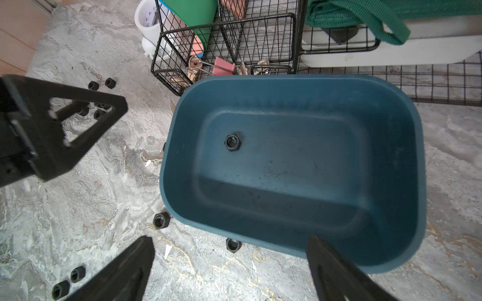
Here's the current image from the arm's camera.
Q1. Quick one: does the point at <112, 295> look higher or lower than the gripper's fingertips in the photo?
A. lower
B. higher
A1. A

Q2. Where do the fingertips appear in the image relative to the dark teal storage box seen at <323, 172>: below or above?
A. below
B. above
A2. A

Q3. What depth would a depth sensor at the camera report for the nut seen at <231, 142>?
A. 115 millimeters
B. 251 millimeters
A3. B

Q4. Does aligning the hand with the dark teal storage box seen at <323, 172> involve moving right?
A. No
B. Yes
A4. B

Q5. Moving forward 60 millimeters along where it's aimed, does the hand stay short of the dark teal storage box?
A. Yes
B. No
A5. A

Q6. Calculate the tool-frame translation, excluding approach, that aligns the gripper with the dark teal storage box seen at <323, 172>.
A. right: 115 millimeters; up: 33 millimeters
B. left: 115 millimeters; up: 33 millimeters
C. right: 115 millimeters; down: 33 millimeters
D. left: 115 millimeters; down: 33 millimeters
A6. C

